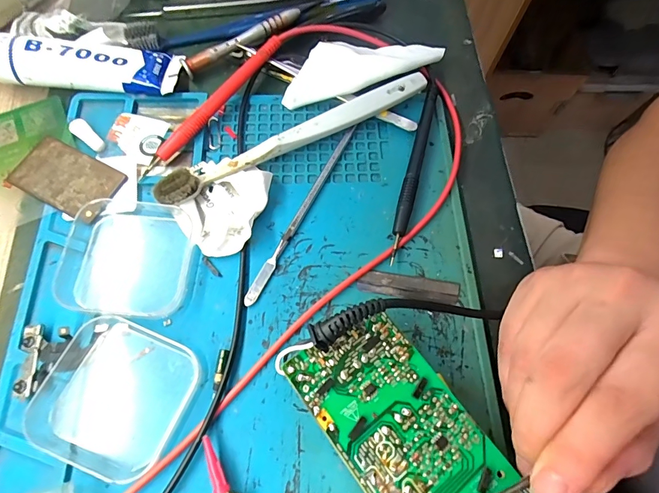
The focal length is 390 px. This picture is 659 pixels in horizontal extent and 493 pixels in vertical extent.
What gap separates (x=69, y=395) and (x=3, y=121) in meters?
0.18

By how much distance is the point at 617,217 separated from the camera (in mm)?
255

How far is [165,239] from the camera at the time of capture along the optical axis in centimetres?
22.3

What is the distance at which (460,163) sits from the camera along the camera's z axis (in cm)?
25.2

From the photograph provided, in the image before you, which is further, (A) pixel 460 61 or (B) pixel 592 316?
(A) pixel 460 61

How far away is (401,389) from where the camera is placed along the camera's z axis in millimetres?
176

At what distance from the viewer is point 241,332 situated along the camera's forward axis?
0.21 m

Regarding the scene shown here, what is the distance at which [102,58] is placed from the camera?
250 mm

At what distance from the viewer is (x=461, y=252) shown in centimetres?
22.7

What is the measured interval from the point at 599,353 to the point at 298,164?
0.601 feet

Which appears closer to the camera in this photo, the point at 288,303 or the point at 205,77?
the point at 288,303

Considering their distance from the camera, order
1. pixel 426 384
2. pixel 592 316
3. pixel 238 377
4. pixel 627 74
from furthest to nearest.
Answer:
pixel 627 74, pixel 238 377, pixel 426 384, pixel 592 316

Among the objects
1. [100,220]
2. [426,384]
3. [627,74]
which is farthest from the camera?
[627,74]

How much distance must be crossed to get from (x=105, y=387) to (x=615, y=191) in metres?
0.34

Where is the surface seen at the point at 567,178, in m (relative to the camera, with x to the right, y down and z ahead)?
(0.753, -0.215, 1.220)

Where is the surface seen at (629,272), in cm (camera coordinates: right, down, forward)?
(12.6, 1.1, 16.2)

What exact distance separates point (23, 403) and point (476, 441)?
214mm

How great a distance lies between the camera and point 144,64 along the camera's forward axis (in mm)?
254

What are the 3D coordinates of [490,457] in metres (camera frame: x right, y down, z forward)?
(0.070, 0.092, 0.168)

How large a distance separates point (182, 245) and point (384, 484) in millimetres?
160

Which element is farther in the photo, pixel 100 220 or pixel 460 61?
pixel 460 61

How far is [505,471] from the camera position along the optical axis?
0.17 metres

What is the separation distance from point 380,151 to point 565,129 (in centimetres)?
118.7
